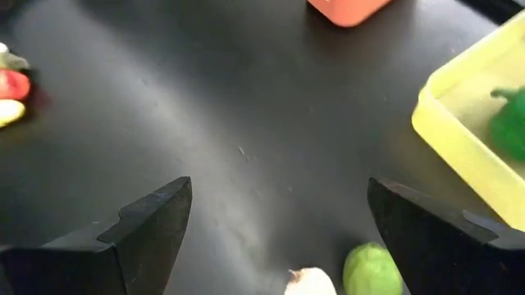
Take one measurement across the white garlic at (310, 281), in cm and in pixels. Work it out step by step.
Physical size ≈ 3.4 cm
Endpoints: (289, 281), (330, 281)
Size in pixels = 330 − 289 = 41 px
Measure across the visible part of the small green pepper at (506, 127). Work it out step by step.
Physical size ≈ 5.8 cm
Endpoints: (506, 89), (506, 154)
Size in pixels = 154 − 89 = 65 px
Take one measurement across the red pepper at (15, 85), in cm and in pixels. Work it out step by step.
Physical size ≈ 3.8 cm
Endpoints: (15, 71), (15, 99)
Size in pixels = 99 − 71 = 28 px
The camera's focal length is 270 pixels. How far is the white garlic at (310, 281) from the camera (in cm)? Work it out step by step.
Distance = focal length × physical size ÷ size in pixels = 270 × 3.4 ÷ 41 = 22.4 cm
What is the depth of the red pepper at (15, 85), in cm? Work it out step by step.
Distance = focal length × physical size ÷ size in pixels = 270 × 3.8 ÷ 28 = 36.6 cm
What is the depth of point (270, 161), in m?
0.284
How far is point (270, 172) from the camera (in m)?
0.280
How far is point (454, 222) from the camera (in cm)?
6.7
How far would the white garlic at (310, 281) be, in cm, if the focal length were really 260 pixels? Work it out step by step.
Distance = focal length × physical size ÷ size in pixels = 260 × 3.4 ÷ 41 = 21.6 cm
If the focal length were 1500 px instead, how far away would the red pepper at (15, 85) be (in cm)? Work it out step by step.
Distance = focal length × physical size ÷ size in pixels = 1500 × 3.8 ÷ 28 = 203.6 cm
